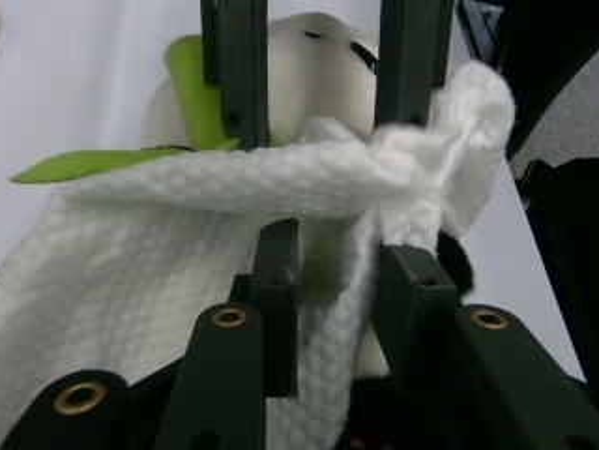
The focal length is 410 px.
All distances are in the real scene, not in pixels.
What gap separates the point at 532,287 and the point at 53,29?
1.183ft

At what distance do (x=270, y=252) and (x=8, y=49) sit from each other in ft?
0.977

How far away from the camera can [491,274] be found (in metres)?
0.240

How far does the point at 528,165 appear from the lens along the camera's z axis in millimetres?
504

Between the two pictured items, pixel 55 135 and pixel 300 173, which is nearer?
pixel 300 173

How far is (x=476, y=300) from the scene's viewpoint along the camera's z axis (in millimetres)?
233

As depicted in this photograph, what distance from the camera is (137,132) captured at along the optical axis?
26.0cm

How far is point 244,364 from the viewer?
0.059 meters

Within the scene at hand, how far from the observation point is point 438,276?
0.078m

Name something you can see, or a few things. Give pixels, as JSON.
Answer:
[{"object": "white wipe", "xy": [182, 216]}]

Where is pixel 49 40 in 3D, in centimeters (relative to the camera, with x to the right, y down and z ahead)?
(-17.5, -12.9, 28.1)

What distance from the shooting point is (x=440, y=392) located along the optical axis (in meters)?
0.076

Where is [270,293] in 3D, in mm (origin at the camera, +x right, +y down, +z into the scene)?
(-5, 12, 74)

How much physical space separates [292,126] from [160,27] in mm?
233

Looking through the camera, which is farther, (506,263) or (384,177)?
(506,263)

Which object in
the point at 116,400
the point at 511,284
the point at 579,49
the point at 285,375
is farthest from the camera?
the point at 579,49

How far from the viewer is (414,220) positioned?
92 mm

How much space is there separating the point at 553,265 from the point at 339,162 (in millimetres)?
319
